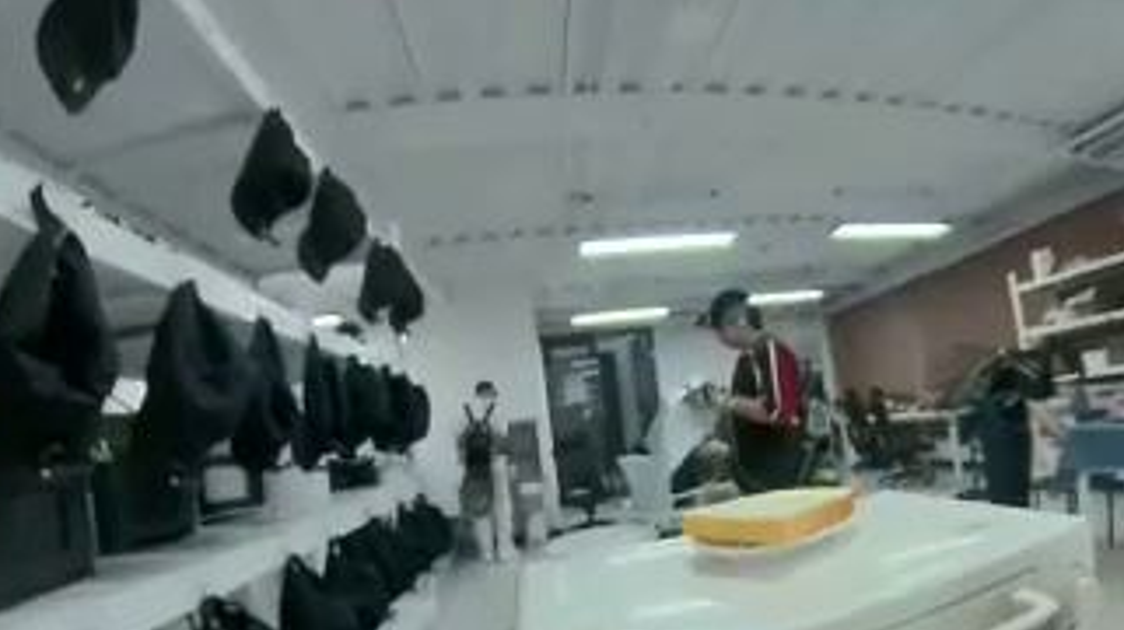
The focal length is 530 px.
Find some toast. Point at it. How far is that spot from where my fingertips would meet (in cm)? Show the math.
Where the fingertips would meet: pixel (678, 618), depth ≈ 11.0 cm
Toast: pixel (768, 519), depth ≈ 39.4 cm
Forward = object depth − fingertip depth = 39.4 − 11.0 = 28.4 cm
Right of the fingertips ≈ 8.9 cm
Down from the fingertips ≈ 5.8 cm
Straight-line distance = √(forward² + right² + down²) = √(28.4² + 8.9² + 5.8²) = 30.3 cm
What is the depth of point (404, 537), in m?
1.481
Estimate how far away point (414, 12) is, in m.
1.955
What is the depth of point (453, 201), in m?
3.884
